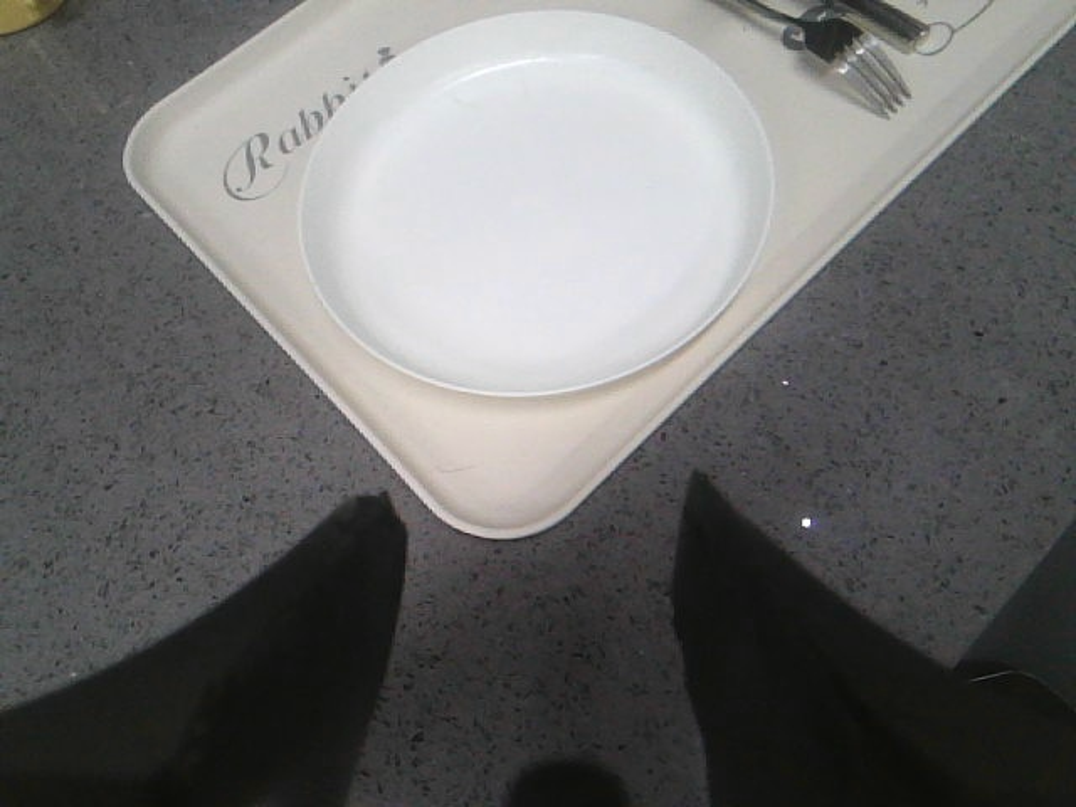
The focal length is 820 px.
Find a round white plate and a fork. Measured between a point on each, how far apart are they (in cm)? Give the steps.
Round white plate: pixel (540, 194), depth ≈ 34.1 cm
Fork: pixel (819, 32), depth ≈ 35.0 cm
Difference across the image ≈ 13.6 cm
Depth difference = 35.0 - 34.1 = 0.9 cm
Distance = √(difference across the image² + depth difference²) = √(13.6² + 0.9²) = 13.6 cm
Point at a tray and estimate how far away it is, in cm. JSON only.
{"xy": [501, 466], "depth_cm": 29.1}
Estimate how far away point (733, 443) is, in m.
0.287
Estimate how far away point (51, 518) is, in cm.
30.2
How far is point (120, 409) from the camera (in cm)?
32.0
